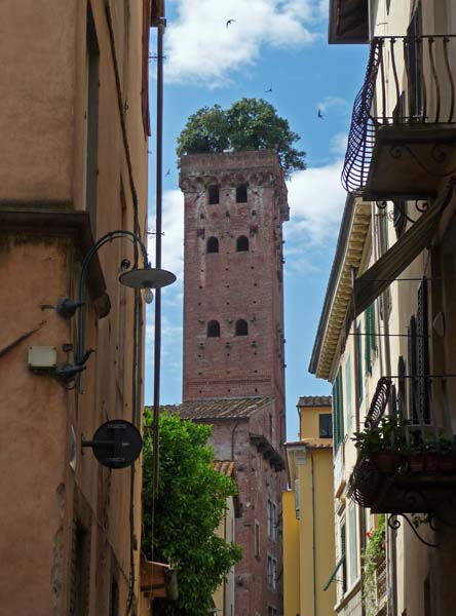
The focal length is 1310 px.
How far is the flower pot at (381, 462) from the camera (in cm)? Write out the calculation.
Endpoints: (370, 461), (394, 461)
Actual size ≈ 20.4 cm
Size in the image = 394 - 370 = 24 px
Depth = focal length · actual size / size in the image = 1310 · 20.4 / 24 = 1113.5 cm
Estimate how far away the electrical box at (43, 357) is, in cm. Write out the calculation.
Endpoints: (27, 357), (57, 357)
Actual size ≈ 19.4 cm
Size in the image = 57 - 27 = 30 px
Depth = focal length · actual size / size in the image = 1310 · 19.4 / 30 = 847.1 cm
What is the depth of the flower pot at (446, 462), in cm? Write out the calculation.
Endpoints: (447, 454), (447, 473)
Actual size ≈ 15.8 cm
Size in the image = 473 - 454 = 19 px
Depth = focal length · actual size / size in the image = 1310 · 15.8 / 19 = 1089.4 cm
